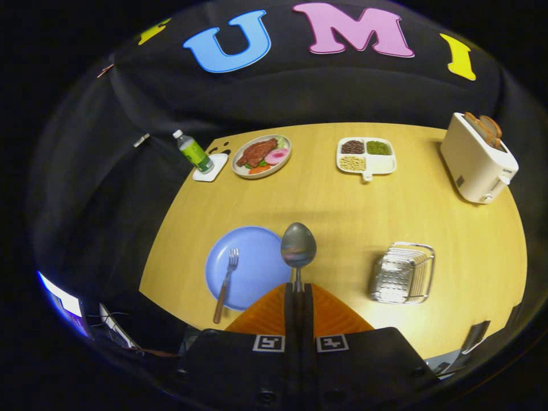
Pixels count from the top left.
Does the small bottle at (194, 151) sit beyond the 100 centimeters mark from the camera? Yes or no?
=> no
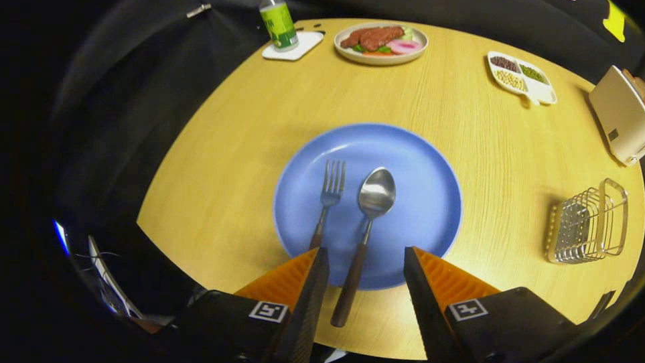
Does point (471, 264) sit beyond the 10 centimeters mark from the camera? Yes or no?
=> yes
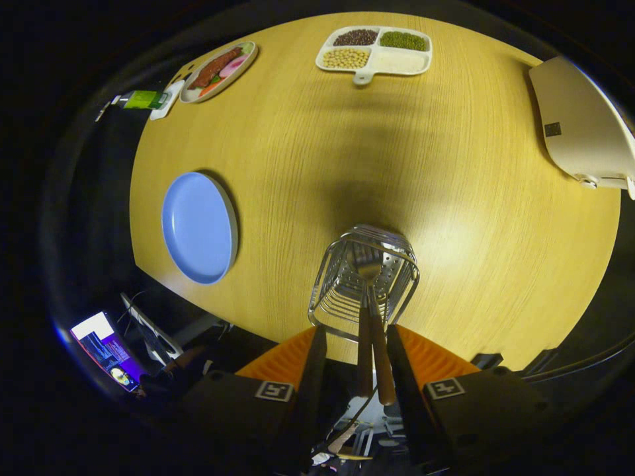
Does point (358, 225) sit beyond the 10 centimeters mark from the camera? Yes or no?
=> yes
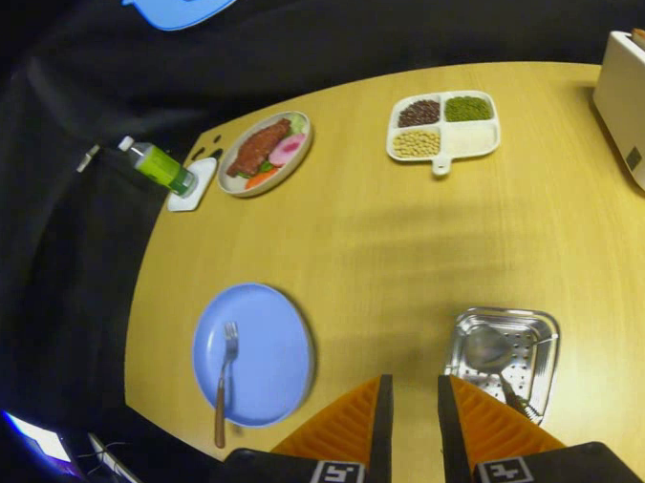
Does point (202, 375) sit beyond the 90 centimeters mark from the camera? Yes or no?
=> no
